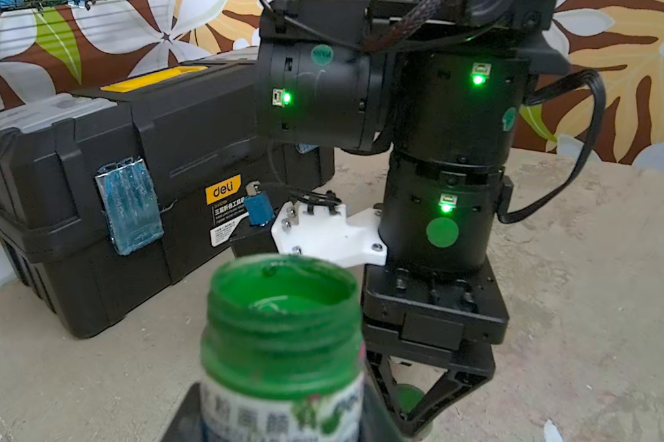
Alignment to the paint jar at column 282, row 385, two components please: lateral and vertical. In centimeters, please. Left 0.1 centimetres; up 2.7 centimetres.
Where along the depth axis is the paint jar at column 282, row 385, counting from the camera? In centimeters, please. ~7.0 centimetres.
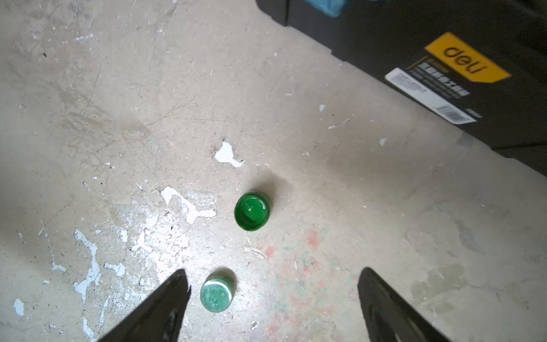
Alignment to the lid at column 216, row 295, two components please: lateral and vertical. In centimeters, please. Left 5.8 centimetres; down 10.2 centimetres.
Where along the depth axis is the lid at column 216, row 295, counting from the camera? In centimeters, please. ~19.2 centimetres.
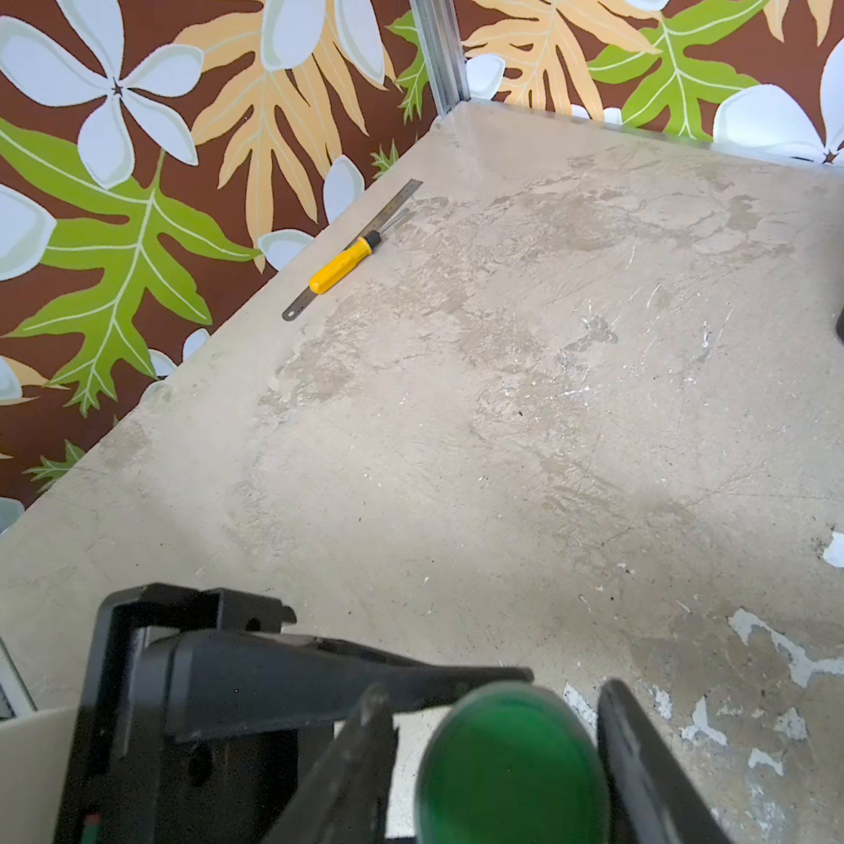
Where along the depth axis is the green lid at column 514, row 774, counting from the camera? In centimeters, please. ~8.1 centimetres.
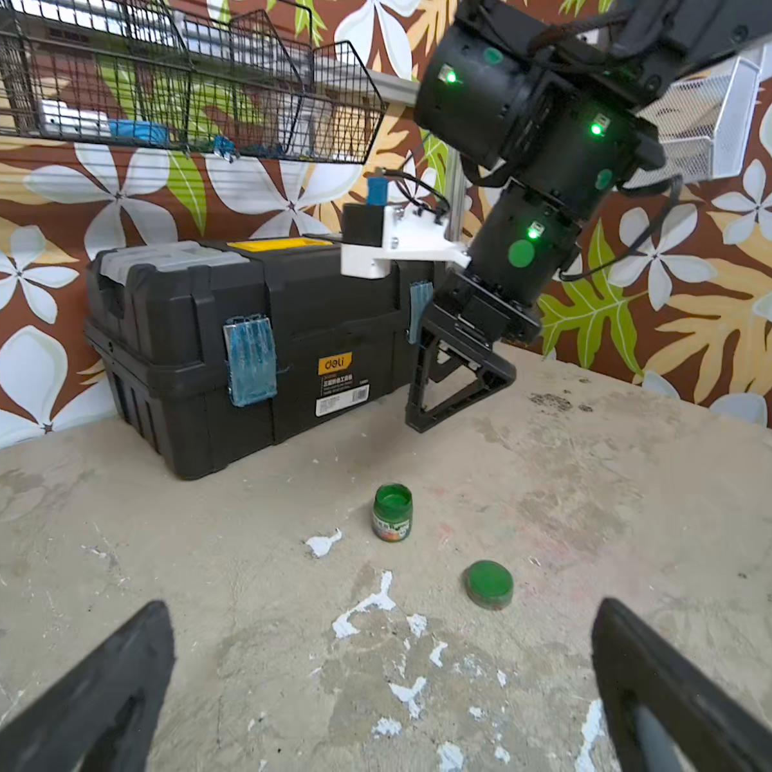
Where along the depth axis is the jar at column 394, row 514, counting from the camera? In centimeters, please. ~34.7 centimetres.
